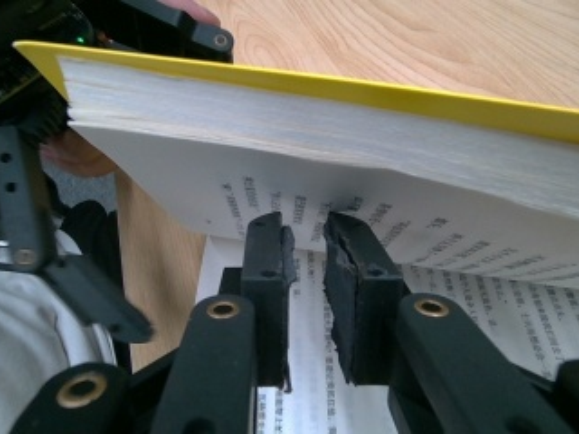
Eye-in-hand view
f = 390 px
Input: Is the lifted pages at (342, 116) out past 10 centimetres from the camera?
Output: no
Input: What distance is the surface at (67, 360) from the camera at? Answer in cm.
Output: It's 22.9 centimetres away.
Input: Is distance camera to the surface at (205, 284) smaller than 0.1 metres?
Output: no
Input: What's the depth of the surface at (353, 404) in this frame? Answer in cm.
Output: Close to 15.4 centimetres.
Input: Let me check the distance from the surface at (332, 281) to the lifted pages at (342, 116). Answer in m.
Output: 0.038 metres
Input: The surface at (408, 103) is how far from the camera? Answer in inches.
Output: The depth is 3.2 inches.
